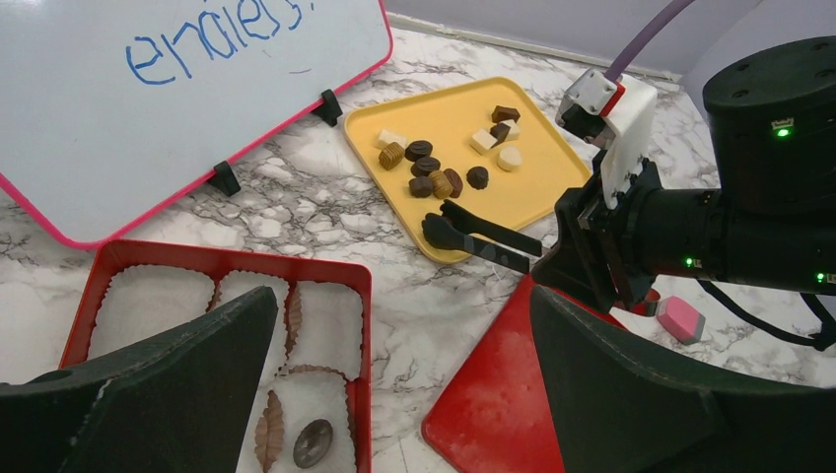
The vertical direction in the picture that takes the dark chocolate seen at 428,165 to the red box seen at 123,253 is down.
To bring the red box seen at 123,253 to the horizontal middle of the image, push it to the right.
from the camera's view, the red box seen at 123,253 is, relative to the dark chocolate seen at 428,165, on the left.
